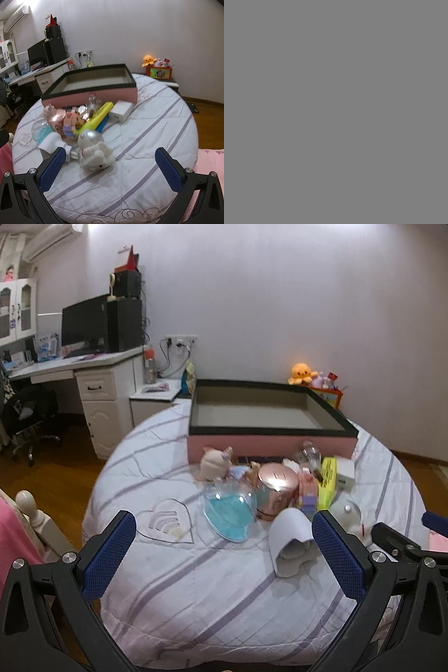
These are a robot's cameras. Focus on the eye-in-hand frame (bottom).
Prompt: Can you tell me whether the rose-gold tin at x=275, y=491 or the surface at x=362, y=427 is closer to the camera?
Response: The rose-gold tin at x=275, y=491 is closest.

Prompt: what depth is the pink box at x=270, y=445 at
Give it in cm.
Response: I'd say 30.4 cm.

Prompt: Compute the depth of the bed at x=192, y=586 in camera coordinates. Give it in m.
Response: 0.157 m or so.

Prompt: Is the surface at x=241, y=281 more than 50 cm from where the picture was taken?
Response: yes

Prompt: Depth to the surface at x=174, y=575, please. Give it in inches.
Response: It's roughly 6.5 in from the lens.

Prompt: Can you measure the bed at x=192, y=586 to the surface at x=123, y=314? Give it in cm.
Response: I get 144.9 cm.

